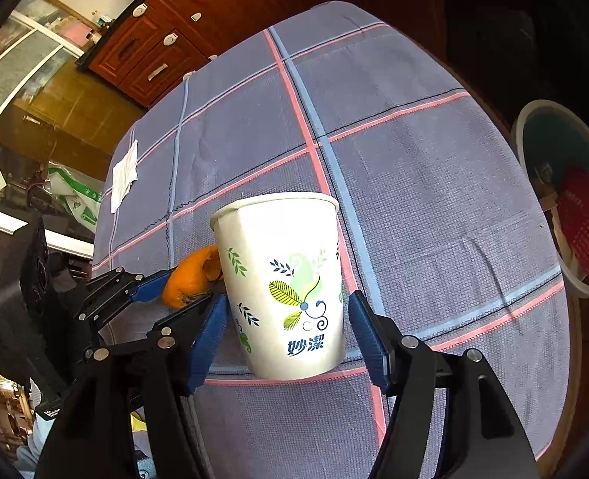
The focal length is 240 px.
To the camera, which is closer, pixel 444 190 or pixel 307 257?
pixel 307 257

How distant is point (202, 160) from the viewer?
23.2cm

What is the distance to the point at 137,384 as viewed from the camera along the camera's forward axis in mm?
60

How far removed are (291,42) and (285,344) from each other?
1.105 ft

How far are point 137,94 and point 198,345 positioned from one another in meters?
1.286

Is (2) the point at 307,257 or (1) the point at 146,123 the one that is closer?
(2) the point at 307,257

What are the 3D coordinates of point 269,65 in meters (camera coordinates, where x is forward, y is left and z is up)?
(0.235, 0.030, 0.215)

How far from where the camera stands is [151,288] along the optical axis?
0.543ft

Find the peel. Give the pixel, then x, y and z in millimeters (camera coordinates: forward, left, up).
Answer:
(192, 281), at (158, 74, -31)

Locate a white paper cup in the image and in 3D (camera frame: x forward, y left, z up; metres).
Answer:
[288, 285], at (0.096, 0.002, -0.019)

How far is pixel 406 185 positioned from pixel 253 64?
0.260 meters

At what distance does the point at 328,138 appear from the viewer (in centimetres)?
17.3

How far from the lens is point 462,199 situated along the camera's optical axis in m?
0.122

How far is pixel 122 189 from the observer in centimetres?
31.1

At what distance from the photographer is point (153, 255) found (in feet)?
0.757

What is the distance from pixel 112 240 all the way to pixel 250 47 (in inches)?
14.69

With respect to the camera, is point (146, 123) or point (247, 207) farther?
point (146, 123)

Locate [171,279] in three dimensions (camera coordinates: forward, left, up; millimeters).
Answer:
(163, 95, -31)

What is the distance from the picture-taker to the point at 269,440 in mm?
130

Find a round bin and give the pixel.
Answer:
(554, 189)
